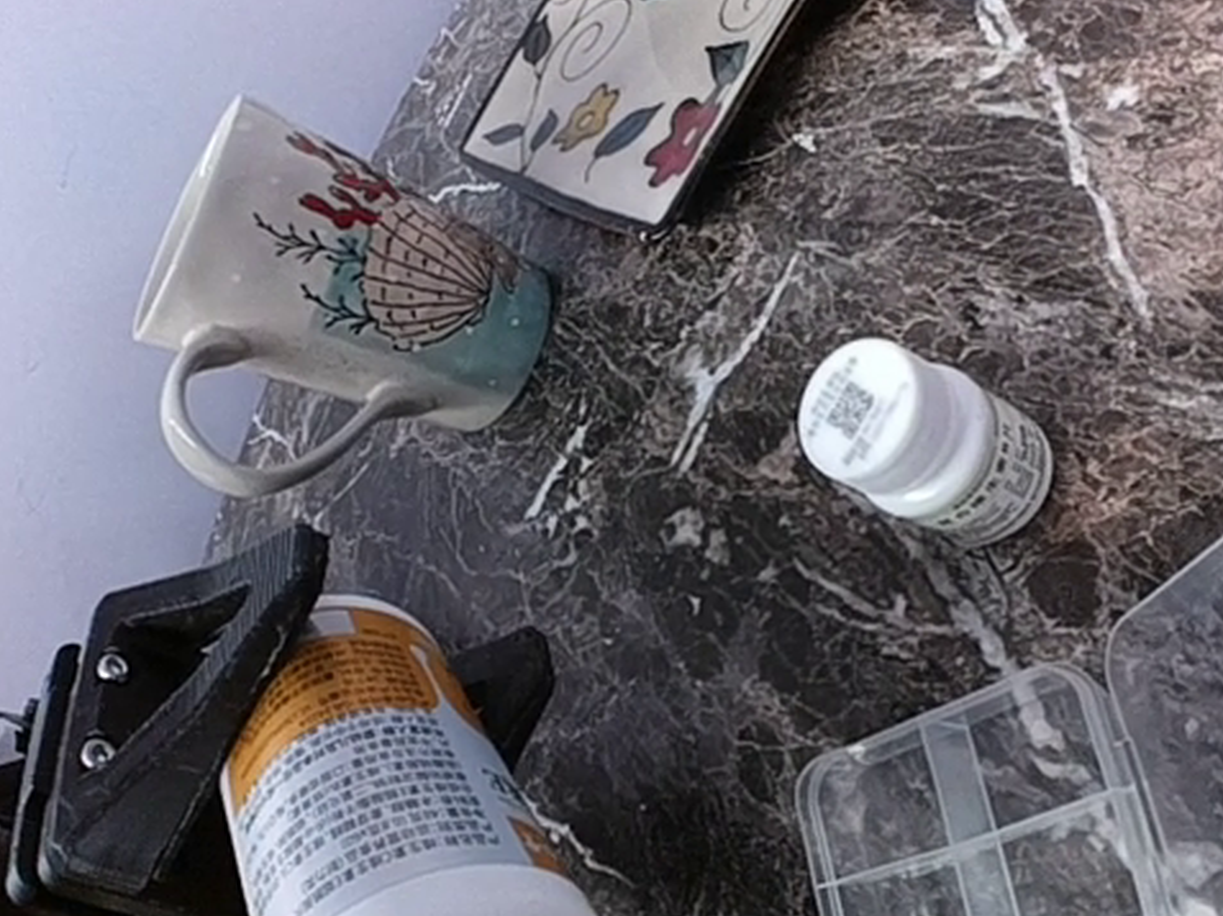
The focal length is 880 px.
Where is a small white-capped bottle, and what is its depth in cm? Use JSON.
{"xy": [898, 429], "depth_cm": 14.0}
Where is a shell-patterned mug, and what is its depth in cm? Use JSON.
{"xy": [306, 270], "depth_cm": 24.8}
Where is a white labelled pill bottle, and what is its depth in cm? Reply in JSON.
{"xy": [408, 894], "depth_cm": 9.7}
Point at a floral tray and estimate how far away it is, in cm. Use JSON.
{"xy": [603, 121], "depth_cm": 32.0}
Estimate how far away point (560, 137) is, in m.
0.336
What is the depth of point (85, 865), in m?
0.121
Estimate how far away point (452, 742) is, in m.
0.127
